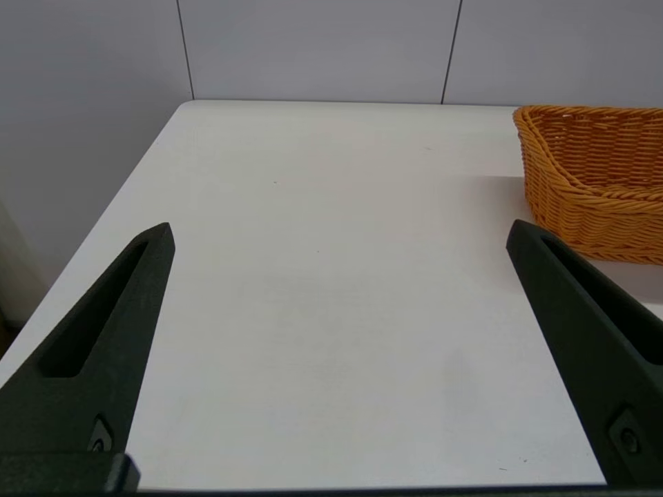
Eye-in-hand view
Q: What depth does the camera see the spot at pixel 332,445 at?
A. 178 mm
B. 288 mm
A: B.
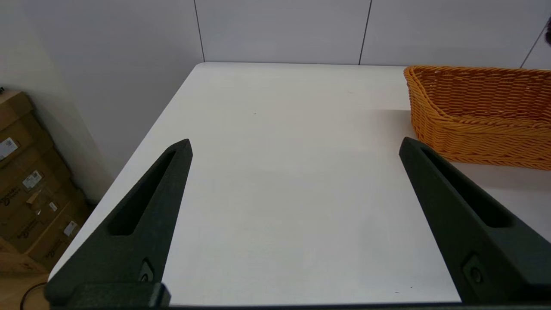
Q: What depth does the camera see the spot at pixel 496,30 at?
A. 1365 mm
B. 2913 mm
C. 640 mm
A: C.
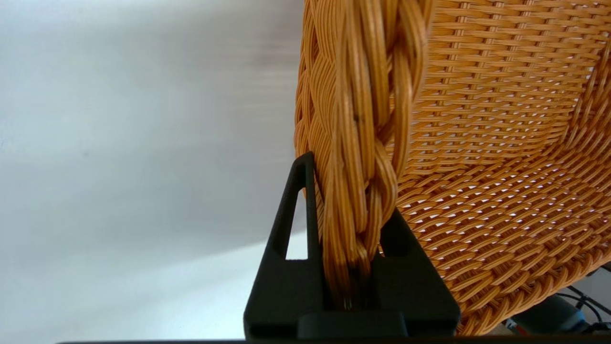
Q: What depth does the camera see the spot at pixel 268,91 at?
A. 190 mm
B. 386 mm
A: A.
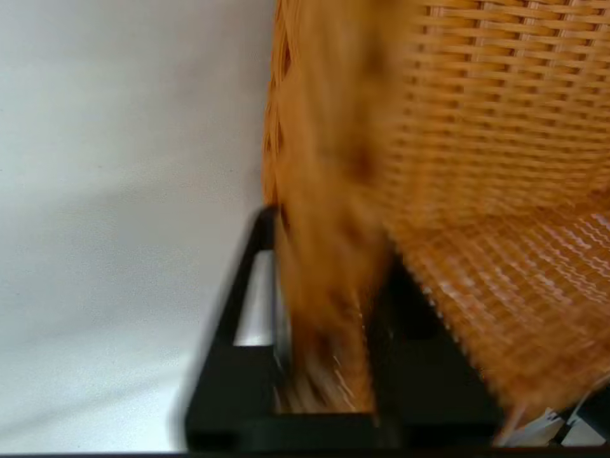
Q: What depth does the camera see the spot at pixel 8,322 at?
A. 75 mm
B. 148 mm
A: B.
